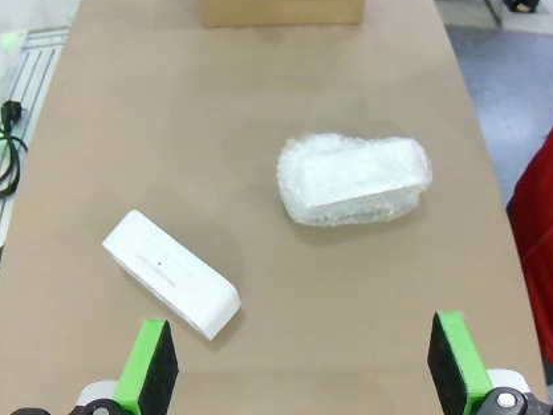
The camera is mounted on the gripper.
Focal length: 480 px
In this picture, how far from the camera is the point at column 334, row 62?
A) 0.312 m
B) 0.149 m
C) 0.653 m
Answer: C
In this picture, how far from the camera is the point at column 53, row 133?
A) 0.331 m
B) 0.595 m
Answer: B
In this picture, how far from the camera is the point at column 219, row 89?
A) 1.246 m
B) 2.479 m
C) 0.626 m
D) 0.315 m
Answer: C
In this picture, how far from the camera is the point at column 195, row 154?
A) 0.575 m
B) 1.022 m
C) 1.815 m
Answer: A
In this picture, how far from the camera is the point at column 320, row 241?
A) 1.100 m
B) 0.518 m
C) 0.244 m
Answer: B
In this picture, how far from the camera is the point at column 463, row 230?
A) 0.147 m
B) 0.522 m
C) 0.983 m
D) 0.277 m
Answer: B
